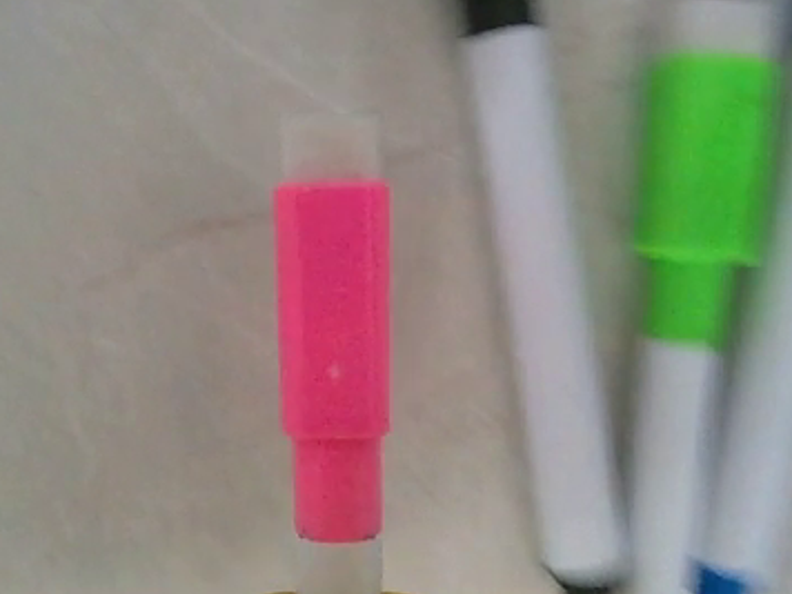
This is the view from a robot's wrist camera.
How far away from the viewer does the white pen barrel located at (510,74) sit?
A. 16.5 centimetres
B. 43.2 centimetres
C. 10.2 centimetres
D. 26.7 centimetres
Answer: C
what is distance of the pink pen to the camera
A. 8.0 centimetres
B. 4.4 centimetres
Answer: A
Whats the length of the white pen barrel located at (510,74)
A. 6.9 centimetres
B. 1.3 centimetres
C. 2.3 centimetres
D. 4.0 centimetres
Answer: A
Find the real distance, not the image one, between the white pen barrel located at (510,74) and the pink pen located at (332,199).
A. 1.7 centimetres
B. 0.8 centimetres
C. 3.5 centimetres
Answer: C
